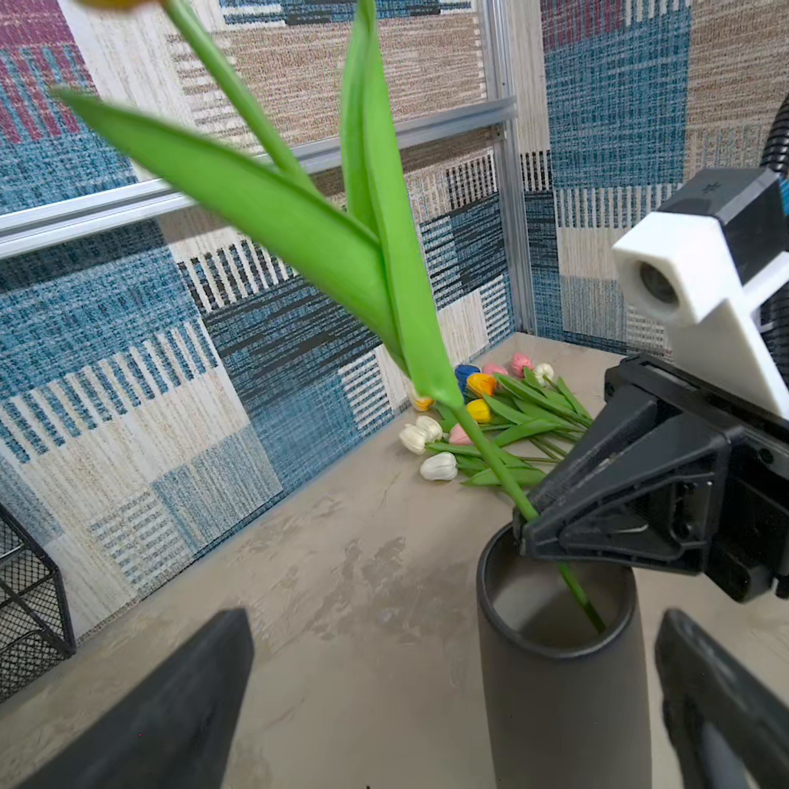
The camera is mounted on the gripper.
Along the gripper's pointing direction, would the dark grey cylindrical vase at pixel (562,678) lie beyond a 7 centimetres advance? no
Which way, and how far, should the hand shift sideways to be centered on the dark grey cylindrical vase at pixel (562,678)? Estimate: 4.6 centimetres to the right.
